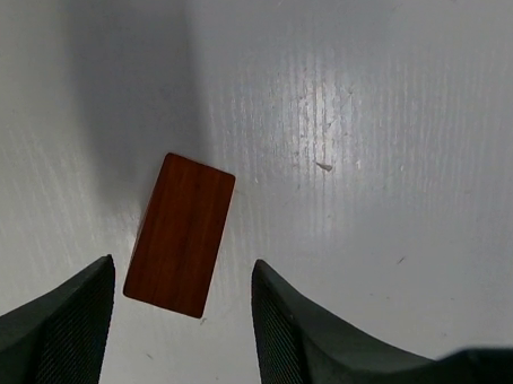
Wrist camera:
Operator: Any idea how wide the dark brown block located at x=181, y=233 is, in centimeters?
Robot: approximately 3 cm
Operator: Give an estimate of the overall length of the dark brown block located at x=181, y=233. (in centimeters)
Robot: approximately 6 cm
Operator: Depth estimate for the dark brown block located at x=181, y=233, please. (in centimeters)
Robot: approximately 17 cm
